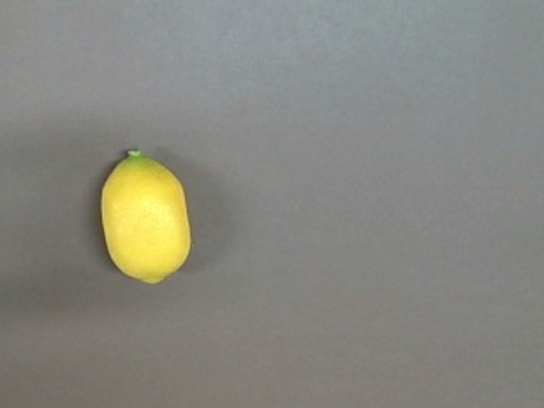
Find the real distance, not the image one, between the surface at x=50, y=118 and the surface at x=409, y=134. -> approx. 10.2 inches
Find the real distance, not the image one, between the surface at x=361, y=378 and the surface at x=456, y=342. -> approx. 3.2 inches
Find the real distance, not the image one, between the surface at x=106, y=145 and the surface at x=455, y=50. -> approx. 10.0 inches
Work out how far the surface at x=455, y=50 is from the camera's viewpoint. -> approx. 20.1 inches
